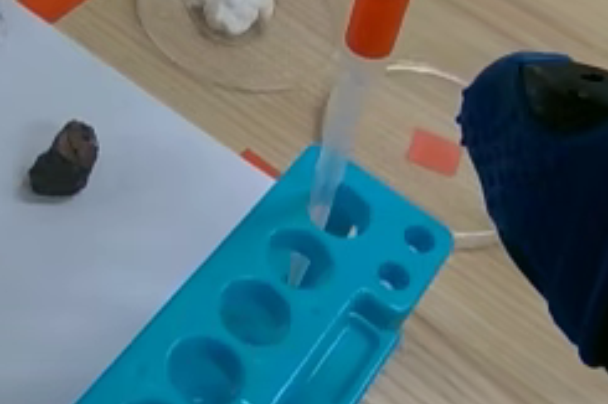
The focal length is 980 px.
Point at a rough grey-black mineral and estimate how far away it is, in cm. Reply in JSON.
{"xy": [63, 167], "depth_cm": 33.9}
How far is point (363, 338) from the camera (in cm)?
28.1
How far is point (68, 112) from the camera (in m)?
0.377
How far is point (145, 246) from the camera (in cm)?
34.3
